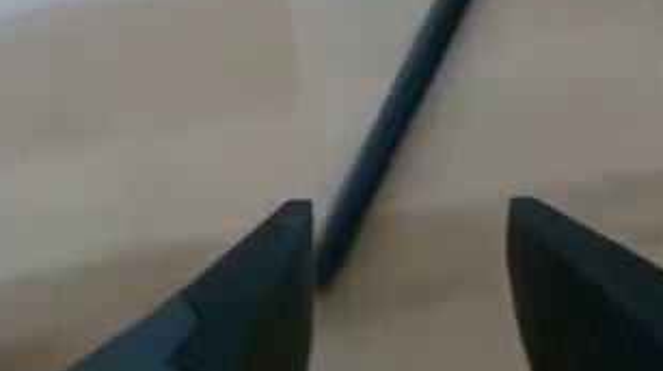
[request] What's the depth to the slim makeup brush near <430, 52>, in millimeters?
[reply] It's roughly 162 millimeters from the lens.
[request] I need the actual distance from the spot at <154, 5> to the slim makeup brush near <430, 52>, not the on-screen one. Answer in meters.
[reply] It's about 0.075 meters.
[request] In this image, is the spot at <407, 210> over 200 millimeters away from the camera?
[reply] nope
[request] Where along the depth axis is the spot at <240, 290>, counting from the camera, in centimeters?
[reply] 7.6 centimeters from the camera.
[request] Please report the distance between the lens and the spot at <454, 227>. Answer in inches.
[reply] It's 6.0 inches away.
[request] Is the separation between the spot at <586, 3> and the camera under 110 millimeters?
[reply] nope
